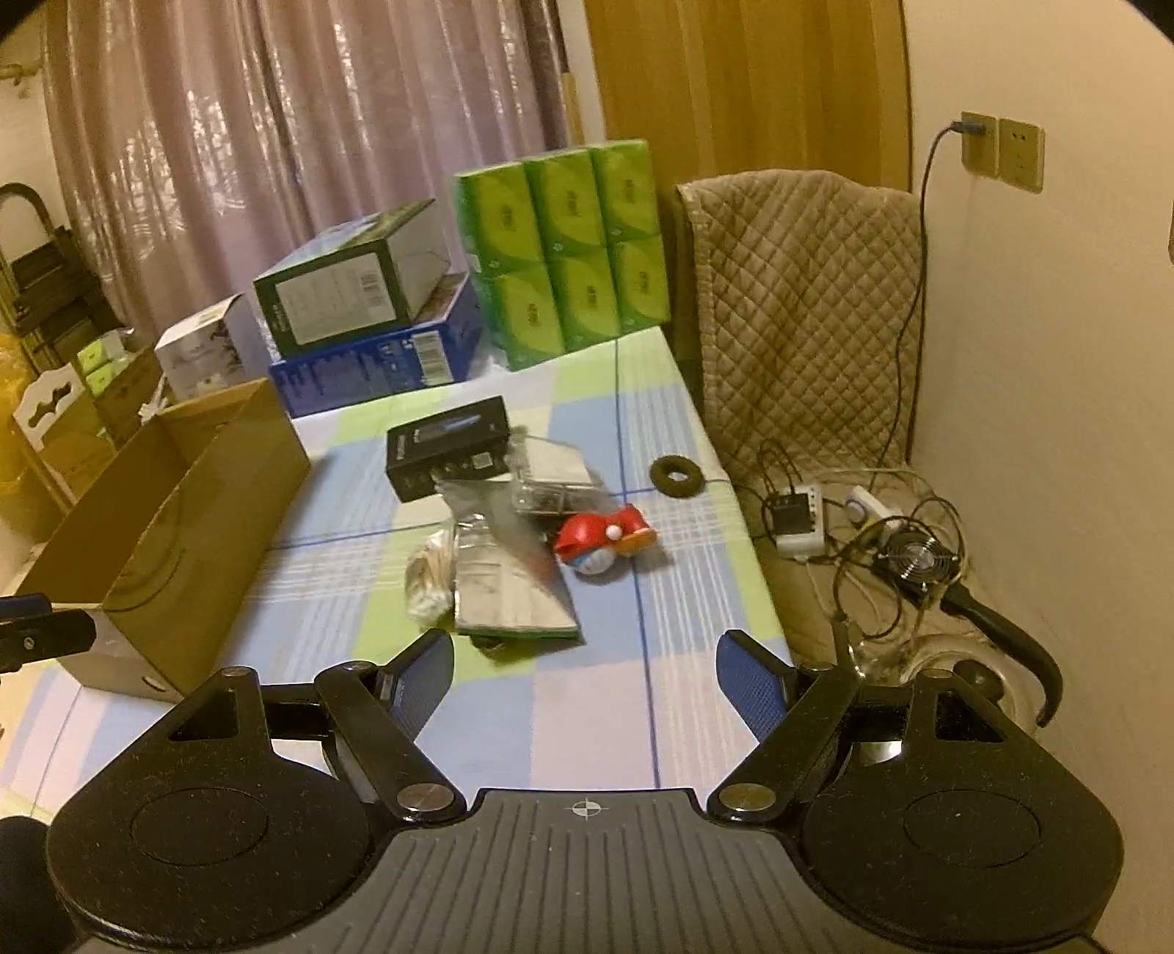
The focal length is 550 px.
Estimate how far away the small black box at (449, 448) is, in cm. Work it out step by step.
Physical size ~ 12.4 cm
Edge pixels: (386, 468), (509, 431)
Size in pixels = sqrt((509 - 386)**2 + (468 - 431)**2) = 128 px
Distance = focal length * physical size / size in pixels = 550 * 12.4 / 128 = 53.3 cm
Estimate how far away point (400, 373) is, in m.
0.683
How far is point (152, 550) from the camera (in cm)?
34.2
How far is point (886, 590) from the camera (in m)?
0.717
